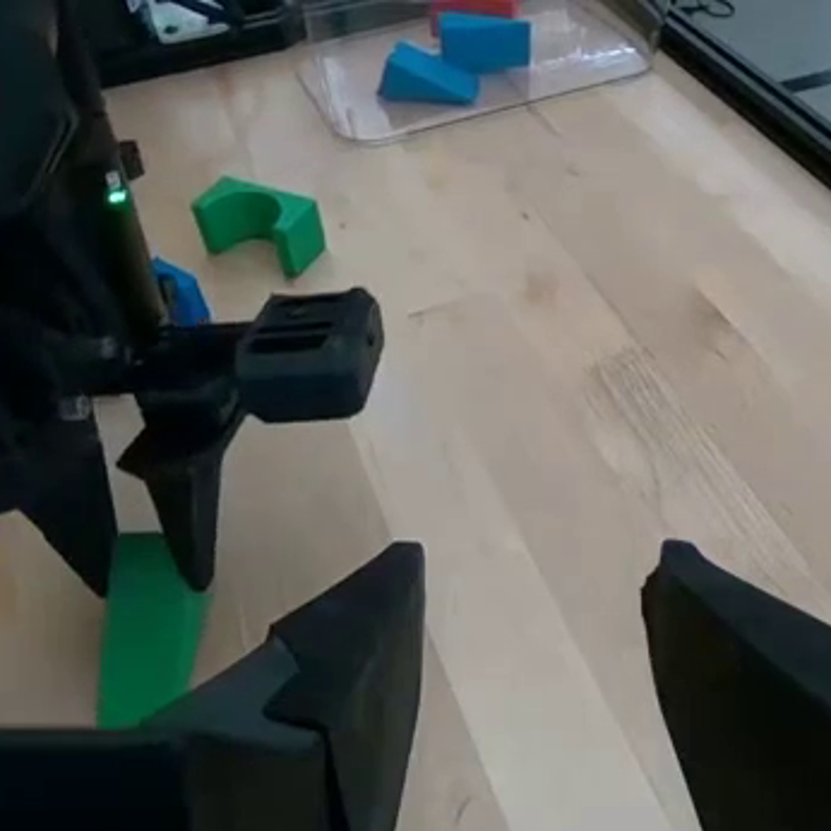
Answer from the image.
From the lens, the block at (243, 212) is about 409 mm away.
The vertical component of the block at (243, 212)'s offset from the gripper axis, in the wrist image, is 21 mm up.
To line the gripper up with the block at (243, 212), it needs to move 131 mm to the left.
